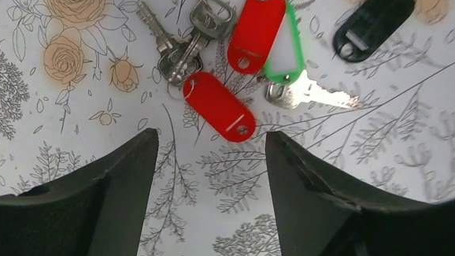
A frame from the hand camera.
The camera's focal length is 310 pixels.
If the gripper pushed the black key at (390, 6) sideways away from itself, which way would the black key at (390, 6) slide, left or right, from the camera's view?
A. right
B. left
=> A
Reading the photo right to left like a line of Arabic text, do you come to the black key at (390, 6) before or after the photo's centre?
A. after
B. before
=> B
